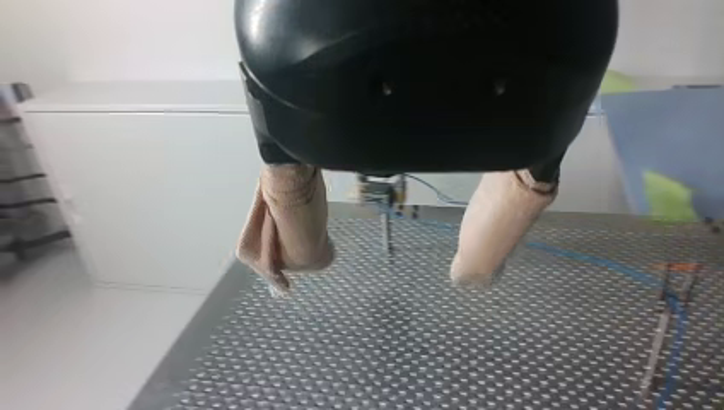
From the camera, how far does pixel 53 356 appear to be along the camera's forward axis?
163.3 centimetres

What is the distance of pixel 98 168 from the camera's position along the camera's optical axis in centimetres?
165.2

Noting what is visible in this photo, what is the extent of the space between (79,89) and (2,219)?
2.395ft

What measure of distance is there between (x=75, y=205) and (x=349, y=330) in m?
1.437

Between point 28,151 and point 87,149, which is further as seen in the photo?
point 28,151

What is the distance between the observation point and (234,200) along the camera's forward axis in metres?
1.620

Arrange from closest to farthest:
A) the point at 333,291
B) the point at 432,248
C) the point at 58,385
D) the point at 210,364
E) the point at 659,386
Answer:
the point at 659,386 → the point at 210,364 → the point at 333,291 → the point at 432,248 → the point at 58,385

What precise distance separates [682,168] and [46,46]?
1831mm

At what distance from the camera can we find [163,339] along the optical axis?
5.481 ft

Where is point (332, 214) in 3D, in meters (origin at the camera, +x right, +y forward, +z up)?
(-0.068, 0.985, 0.013)

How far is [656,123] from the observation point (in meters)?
1.161

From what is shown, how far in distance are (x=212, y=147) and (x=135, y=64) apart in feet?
1.351

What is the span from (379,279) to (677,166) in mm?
674

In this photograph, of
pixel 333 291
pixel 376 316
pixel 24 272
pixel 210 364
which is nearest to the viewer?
pixel 210 364

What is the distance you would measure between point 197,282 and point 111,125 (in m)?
0.601

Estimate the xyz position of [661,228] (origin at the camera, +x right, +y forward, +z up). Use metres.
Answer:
(0.497, 0.882, -0.012)

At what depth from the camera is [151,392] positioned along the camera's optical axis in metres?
0.630

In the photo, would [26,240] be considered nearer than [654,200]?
No

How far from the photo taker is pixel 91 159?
1.639m

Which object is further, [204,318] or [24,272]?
[24,272]

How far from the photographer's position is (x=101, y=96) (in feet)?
5.223

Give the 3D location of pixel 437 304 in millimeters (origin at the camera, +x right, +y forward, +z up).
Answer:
(100, 742, -120)

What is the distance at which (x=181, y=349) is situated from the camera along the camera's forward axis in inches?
27.13
